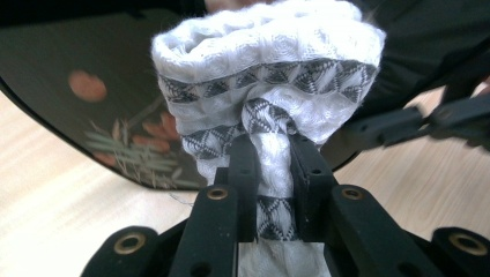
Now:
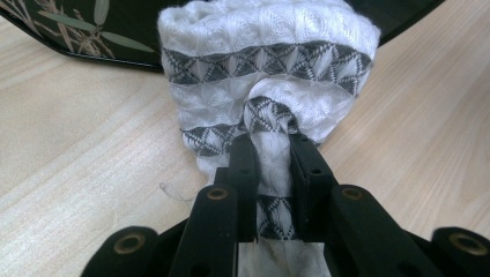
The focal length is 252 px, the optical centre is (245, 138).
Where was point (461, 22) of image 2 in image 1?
hidden
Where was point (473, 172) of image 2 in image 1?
hidden
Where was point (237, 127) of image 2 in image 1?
moved
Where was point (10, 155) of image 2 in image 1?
hidden
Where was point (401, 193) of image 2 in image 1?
hidden
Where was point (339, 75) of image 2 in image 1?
moved
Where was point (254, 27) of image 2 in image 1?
moved
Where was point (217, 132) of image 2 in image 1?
moved
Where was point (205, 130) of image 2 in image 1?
moved
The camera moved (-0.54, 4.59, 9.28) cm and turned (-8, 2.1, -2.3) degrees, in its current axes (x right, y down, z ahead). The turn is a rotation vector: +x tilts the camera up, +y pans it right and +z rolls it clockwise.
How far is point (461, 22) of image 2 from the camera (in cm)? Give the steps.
In image 1: hidden, so can't triangulate
Depth ≈ 19.4 cm
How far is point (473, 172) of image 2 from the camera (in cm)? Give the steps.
In image 1: hidden, so can't triangulate
Depth ≈ 15.5 cm
